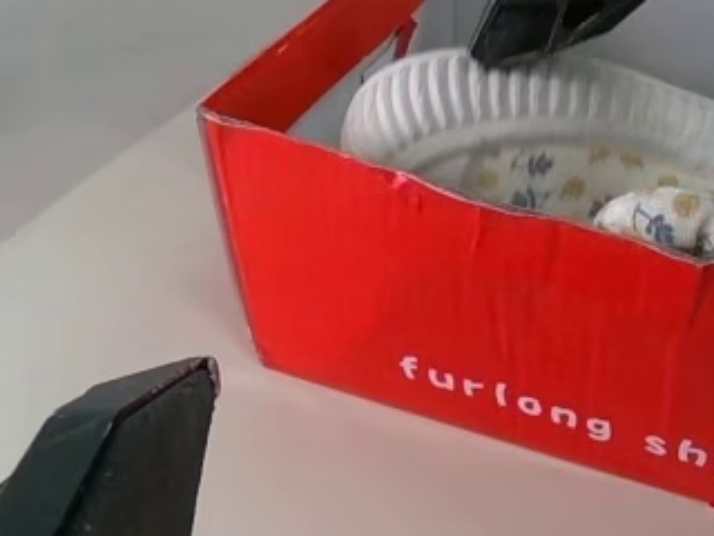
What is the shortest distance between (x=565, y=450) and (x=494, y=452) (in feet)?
0.061

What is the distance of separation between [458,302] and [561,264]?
29mm

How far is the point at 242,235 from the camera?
218 millimetres

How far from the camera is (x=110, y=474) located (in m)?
0.073

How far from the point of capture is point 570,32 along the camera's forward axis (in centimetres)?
20.4

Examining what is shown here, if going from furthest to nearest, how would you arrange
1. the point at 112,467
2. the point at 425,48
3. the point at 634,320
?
the point at 425,48, the point at 634,320, the point at 112,467

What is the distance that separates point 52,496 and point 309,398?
17.0 centimetres

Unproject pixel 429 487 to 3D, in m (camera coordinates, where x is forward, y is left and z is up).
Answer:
(0.209, -0.017, -0.053)

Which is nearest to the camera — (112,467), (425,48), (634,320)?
(112,467)

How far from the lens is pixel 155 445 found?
0.084 meters

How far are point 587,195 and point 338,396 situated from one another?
0.084 m

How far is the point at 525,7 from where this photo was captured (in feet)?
0.658

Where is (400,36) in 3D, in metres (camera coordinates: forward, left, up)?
(0.283, -0.014, 0.072)

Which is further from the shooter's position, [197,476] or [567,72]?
[567,72]

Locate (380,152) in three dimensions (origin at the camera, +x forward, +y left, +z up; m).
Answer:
(0.218, -0.006, 0.028)

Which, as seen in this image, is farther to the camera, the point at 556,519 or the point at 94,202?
the point at 94,202

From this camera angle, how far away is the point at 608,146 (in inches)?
8.56

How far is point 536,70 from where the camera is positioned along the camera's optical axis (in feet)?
0.714

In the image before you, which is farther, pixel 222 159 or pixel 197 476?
pixel 222 159

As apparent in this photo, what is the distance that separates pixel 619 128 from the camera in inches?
8.52

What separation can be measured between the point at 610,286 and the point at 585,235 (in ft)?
0.042

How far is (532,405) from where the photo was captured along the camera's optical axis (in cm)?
20.4
